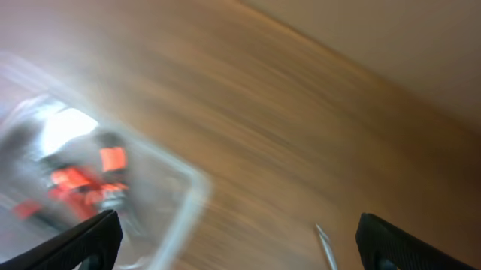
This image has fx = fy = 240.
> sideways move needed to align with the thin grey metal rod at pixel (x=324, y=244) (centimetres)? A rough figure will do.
14 cm right
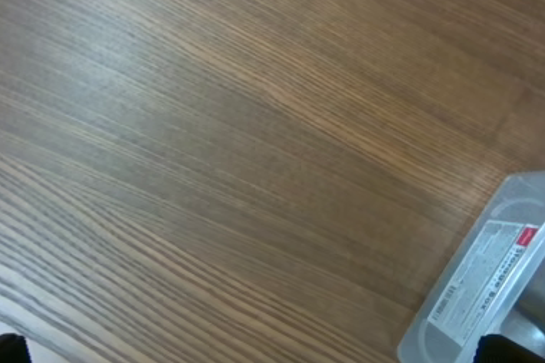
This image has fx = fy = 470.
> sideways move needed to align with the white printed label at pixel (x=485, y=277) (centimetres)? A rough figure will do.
14 cm right
